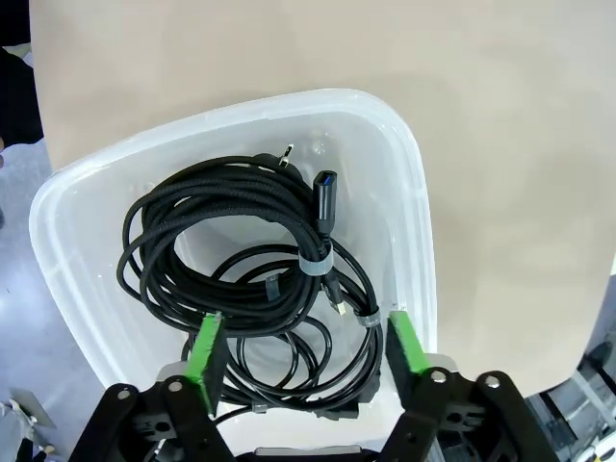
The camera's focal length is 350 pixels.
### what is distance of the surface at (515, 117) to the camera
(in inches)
9.9

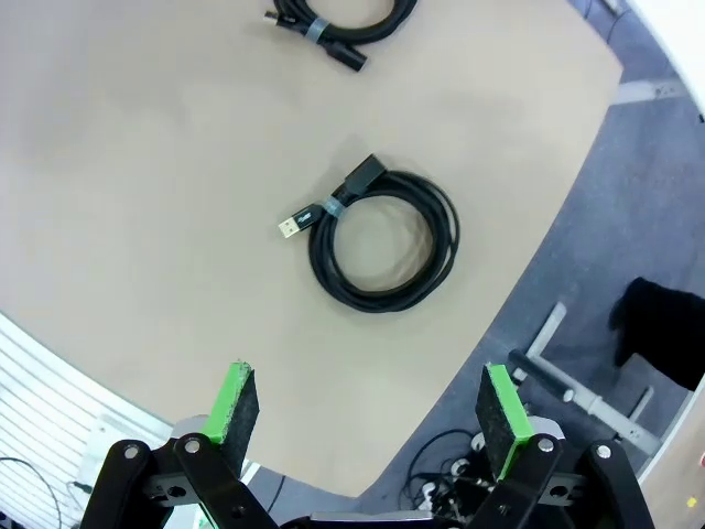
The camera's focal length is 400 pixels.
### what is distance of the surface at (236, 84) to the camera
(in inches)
11.3

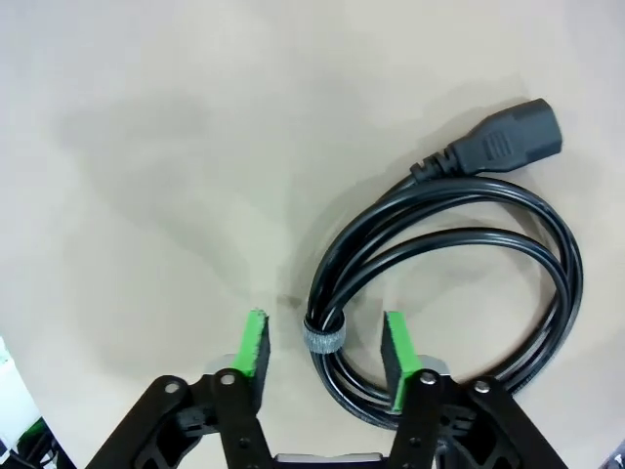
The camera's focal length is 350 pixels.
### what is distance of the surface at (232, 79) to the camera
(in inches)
5.1

